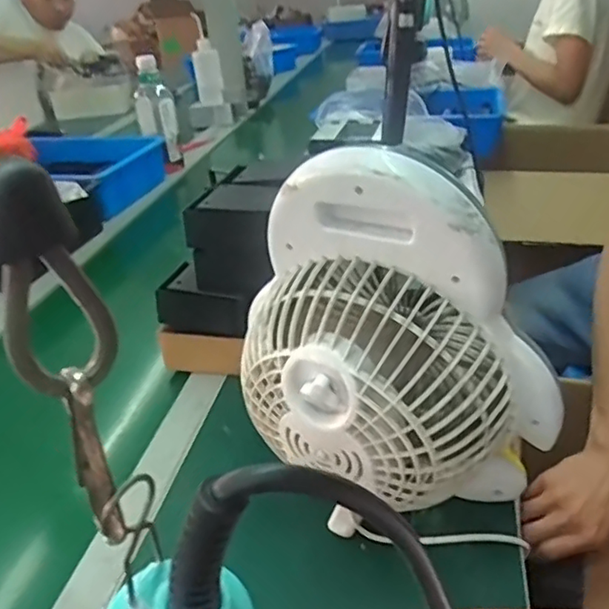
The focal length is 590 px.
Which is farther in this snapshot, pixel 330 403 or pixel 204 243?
pixel 204 243

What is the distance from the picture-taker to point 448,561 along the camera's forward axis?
1.472ft

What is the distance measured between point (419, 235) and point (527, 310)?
31.45 inches

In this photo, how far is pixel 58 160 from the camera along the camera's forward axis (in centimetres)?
132.9

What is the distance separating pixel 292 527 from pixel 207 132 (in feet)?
4.71

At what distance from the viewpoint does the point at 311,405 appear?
399 mm

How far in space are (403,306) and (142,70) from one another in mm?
1021

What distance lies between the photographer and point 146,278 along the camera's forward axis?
1.40 metres

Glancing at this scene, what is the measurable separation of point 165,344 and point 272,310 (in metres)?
0.27

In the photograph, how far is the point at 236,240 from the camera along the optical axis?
58.6 centimetres

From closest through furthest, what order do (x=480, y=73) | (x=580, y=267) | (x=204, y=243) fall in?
(x=204, y=243) < (x=580, y=267) < (x=480, y=73)

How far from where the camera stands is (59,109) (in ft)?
6.81

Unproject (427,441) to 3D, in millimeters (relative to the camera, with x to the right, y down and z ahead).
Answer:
(78, 87, 373)

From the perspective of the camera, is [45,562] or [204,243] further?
[45,562]

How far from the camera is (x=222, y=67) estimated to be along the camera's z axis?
1704 millimetres

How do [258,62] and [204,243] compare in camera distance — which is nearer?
[204,243]

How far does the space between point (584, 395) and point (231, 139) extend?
54.89 inches

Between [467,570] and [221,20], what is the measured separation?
63.31 inches

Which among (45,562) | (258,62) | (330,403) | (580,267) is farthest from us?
(258,62)

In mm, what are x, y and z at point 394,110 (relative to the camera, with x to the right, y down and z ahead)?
(134, -290, 877)

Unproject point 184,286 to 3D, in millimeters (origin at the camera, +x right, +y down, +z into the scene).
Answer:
(-127, -19, 622)

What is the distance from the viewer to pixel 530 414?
1.373 feet

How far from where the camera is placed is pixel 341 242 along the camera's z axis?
0.41 metres
